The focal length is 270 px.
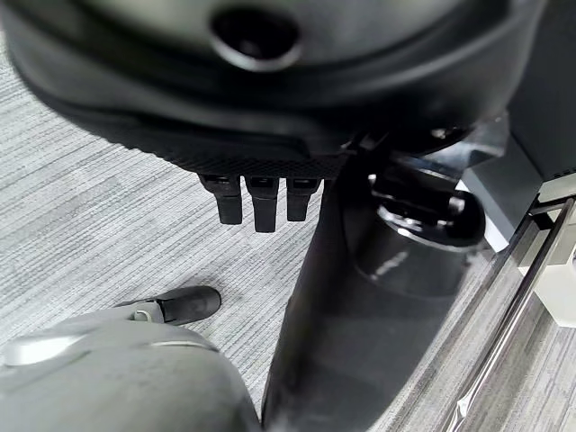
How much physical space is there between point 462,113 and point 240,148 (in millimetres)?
47

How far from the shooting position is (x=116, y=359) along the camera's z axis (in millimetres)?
137

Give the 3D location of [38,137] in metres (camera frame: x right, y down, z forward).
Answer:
(-0.540, -0.183, 0.555)

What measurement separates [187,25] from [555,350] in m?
1.337

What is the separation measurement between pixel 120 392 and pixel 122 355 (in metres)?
0.030

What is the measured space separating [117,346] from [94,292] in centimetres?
50.5

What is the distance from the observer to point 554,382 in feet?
2.965

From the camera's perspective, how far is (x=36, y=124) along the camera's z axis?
55.9cm

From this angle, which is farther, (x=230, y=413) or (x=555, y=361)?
(x=555, y=361)

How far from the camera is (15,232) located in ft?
1.692

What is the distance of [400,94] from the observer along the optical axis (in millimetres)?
51

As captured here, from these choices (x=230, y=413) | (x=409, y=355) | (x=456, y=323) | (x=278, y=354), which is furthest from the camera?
(x=456, y=323)

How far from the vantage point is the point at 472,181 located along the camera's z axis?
0.699 metres

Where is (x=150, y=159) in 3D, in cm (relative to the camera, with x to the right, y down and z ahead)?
(-34.0, -15.1, 61.7)

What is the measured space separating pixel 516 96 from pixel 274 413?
37.48 inches

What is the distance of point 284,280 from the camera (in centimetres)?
67.5

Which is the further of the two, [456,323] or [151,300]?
[456,323]

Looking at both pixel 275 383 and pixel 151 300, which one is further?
pixel 151 300

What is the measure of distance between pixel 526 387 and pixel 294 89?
1.203 meters

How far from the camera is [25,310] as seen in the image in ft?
1.642

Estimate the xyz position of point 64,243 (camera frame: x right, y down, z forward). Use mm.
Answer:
(-468, 34, 539)

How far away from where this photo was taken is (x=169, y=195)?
619 millimetres

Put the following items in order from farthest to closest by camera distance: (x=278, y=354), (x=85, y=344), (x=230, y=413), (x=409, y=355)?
(x=85, y=344)
(x=230, y=413)
(x=278, y=354)
(x=409, y=355)
